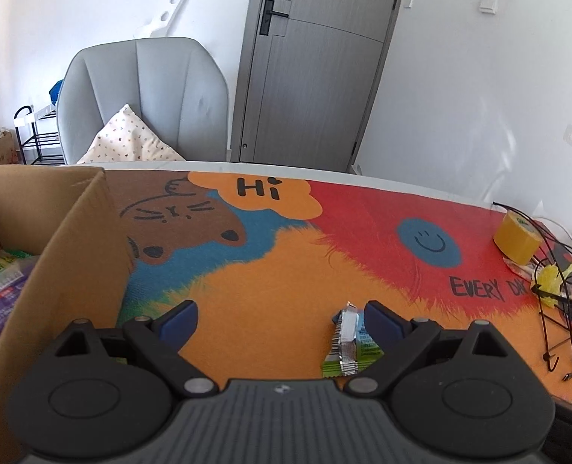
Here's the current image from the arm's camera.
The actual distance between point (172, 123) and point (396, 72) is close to 1.308 m.
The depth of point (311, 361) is 0.179 m.
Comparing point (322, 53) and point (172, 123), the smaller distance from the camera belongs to point (172, 123).
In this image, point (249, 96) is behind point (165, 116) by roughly 0.896 m.
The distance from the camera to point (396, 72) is 1.340 m.
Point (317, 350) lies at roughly 0.187 m from the camera.
